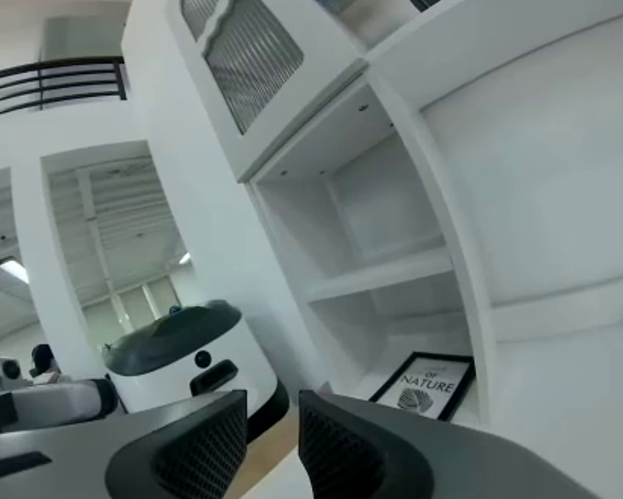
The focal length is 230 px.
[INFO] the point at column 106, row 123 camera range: 124.0 centimetres
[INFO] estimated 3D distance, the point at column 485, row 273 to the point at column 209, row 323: 75.3 centimetres
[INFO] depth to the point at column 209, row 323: 66.4 centimetres
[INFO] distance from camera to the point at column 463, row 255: 24.6 centimetres
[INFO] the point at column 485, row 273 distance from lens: 42.0 centimetres
